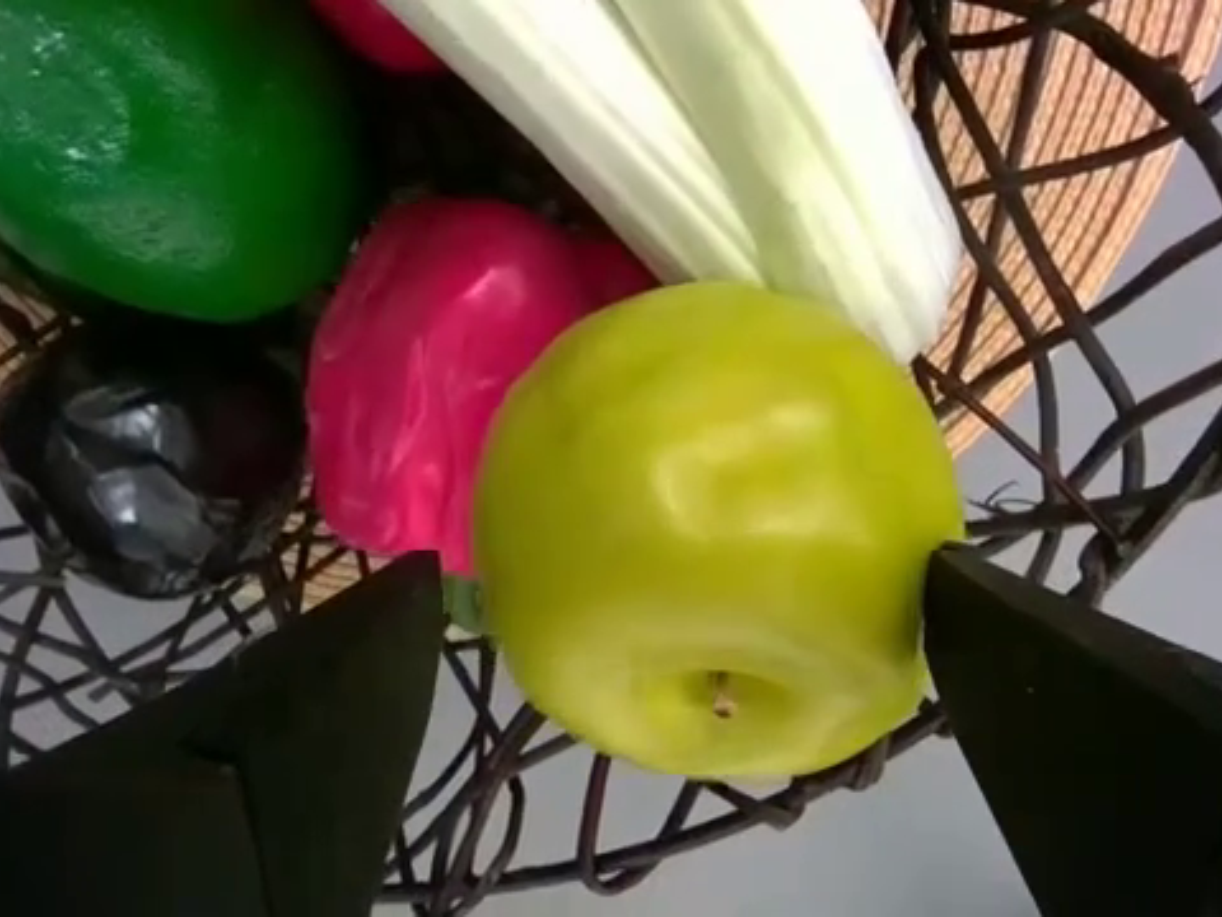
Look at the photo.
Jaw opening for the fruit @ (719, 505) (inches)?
I'd put it at 2.4 in.
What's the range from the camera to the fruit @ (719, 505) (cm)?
I'd estimate 10.0 cm.
